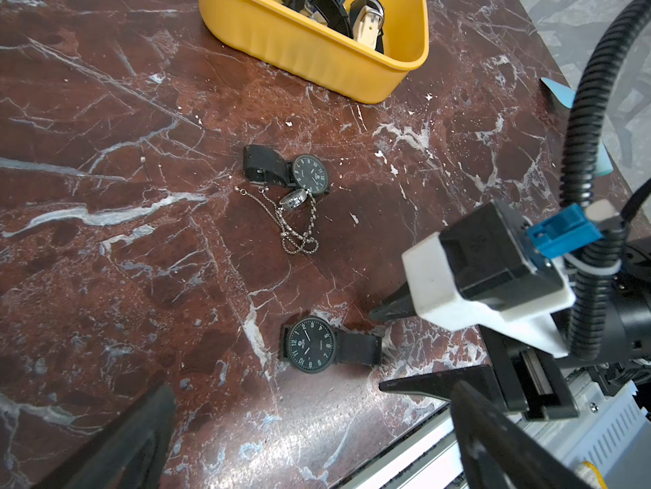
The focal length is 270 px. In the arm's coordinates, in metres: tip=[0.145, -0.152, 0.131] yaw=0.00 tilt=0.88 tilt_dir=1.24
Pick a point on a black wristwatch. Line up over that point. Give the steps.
Black wristwatch: at (314, 347)
Where the gripper would land: (254, 372)
Error right in the image ≈ 0.044 m
Error up in the image ≈ 0.016 m
Image right, in the arm's axes = (cos(yaw), sin(yaw)) = (cos(0.00), sin(0.00)) = (1.000, 0.000)
Image up, in the arm's axes = (-sin(yaw), cos(yaw)) = (0.000, 1.000)
Move = error right × image right + error up × image up = 0.044 × (1.000, 0.000) + 0.016 × (0.000, 1.000) = (0.044, 0.016) m
Target = tip + move = (0.145, -0.152) + (0.044, 0.016) = (0.189, -0.136) m
Length of the move = √(0.044² + 0.016²) = 0.047 m
Lined up to begin with (within 0.02 m)? 0.047 ≥ 0.02, so no
